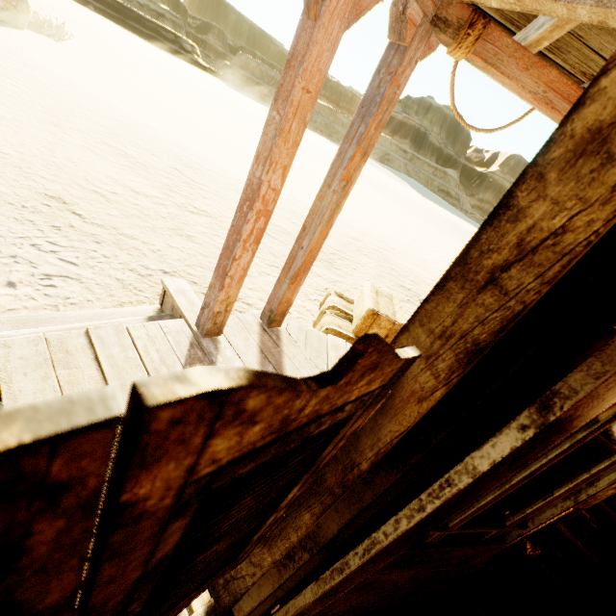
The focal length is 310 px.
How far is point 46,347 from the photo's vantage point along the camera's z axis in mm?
1944

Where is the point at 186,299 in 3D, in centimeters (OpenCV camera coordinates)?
(-116, -8, 293)

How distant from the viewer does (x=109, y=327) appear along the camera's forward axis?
2.26m

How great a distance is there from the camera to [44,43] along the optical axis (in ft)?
42.4

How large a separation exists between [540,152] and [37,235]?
4.46 m

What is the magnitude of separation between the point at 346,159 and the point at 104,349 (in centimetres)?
222

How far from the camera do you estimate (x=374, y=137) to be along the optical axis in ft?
7.63

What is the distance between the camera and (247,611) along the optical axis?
1.27m

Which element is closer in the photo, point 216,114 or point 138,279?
point 138,279

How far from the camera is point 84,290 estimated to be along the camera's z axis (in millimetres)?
3051

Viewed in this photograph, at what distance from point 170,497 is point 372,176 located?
4794 cm

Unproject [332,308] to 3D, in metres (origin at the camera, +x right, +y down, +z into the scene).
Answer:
(0.34, 0.01, 4.22)

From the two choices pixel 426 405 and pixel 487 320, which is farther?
pixel 426 405

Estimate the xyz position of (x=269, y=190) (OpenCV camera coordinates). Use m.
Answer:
(-0.26, -0.78, 2.04)

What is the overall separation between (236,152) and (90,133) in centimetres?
652

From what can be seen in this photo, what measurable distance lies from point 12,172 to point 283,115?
4546mm

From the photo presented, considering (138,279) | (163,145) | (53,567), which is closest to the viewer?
(53,567)

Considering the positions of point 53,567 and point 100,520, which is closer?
point 53,567

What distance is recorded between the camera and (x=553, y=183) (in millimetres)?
477

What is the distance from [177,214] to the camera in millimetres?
5398

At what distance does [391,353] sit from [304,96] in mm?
1846

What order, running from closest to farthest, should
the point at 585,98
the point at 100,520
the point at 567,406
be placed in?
the point at 100,520, the point at 585,98, the point at 567,406

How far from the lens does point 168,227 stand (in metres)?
4.86
